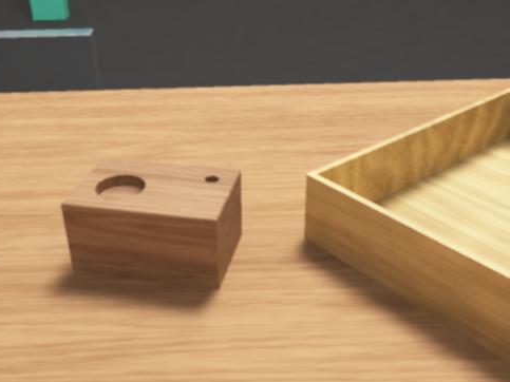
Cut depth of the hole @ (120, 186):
5 millimeters
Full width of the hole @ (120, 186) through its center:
21 millimeters
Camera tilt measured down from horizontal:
30°
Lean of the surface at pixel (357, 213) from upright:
0°
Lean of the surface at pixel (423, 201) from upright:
90°
